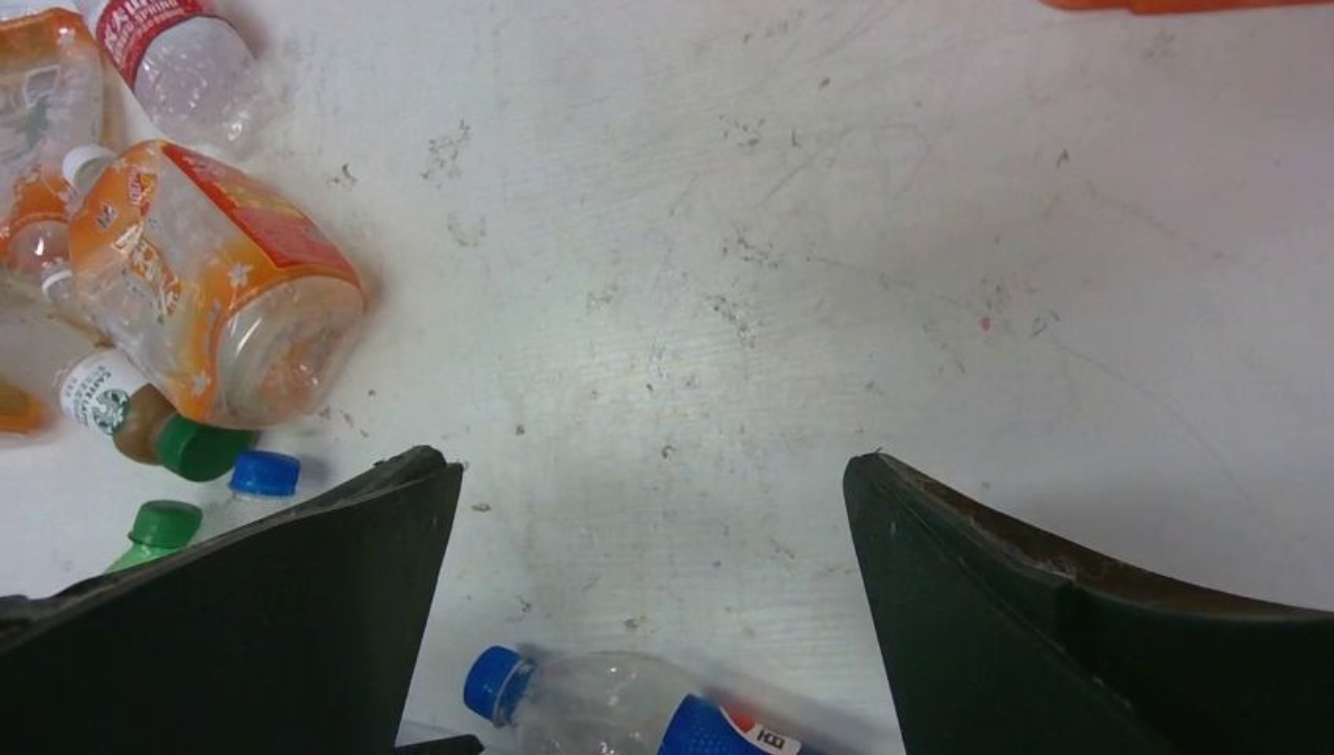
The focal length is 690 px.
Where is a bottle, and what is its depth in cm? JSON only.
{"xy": [219, 287], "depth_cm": 31.4}
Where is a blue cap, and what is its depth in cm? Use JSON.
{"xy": [266, 472], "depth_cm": 34.5}
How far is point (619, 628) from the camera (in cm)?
32.0
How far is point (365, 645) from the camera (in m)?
0.105
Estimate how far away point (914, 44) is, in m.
0.301
